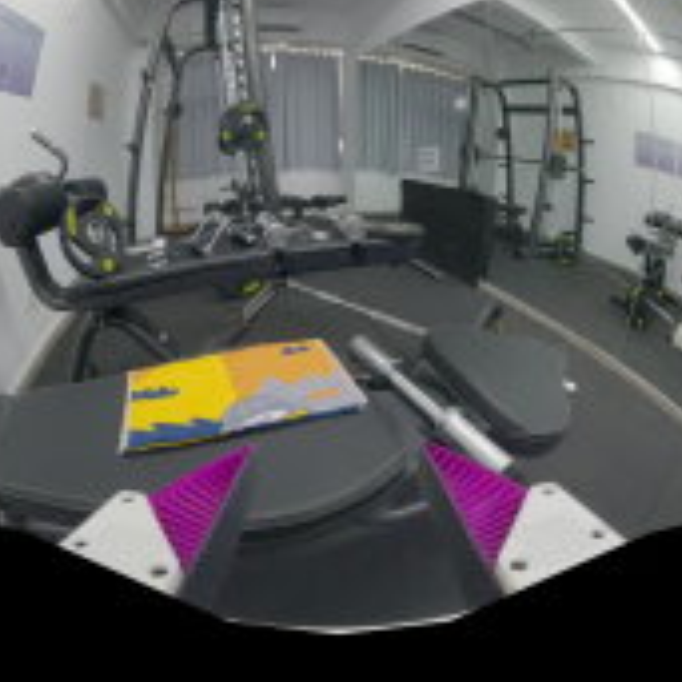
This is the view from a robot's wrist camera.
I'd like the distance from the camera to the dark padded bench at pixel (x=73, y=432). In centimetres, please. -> 39.5 centimeters
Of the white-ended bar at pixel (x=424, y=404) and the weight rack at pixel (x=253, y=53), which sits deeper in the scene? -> The weight rack
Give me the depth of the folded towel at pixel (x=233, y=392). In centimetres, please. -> 50.4 centimeters
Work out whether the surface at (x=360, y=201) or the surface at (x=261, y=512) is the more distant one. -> The surface at (x=360, y=201)
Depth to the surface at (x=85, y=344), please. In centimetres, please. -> 95.5 centimeters
